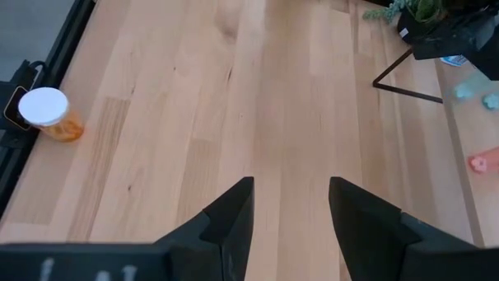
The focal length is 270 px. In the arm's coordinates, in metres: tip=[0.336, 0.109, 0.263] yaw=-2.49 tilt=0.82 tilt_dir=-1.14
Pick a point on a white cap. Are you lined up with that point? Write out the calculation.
White cap: pixel (43, 104)
Spot straight below the gripper: (221, 245)
Gap right in the picture ≈ -0.216 m
Gap up in the picture ≈ 0.137 m
Picture right, in the arm's axes = (cos(yaw), sin(yaw)) = (cos(-2.49), sin(-2.49)) = (-0.795, -0.606)
Picture up, in the arm's axes = (-sin(yaw), cos(yaw)) = (0.606, -0.795)
Move = gap right × picture right + gap up × picture up = -0.216 × (-0.795, -0.606) + 0.137 × (0.606, -0.795) = (0.255, 0.022) m
Target = tip + move = (0.336, 0.109) + (0.255, 0.022) = (0.591, 0.131) m
Length of the move = √(0.255² + 0.022²) = 0.256 m
Lined up (within 0.02 m)? 0.256 ≥ 0.02, so no
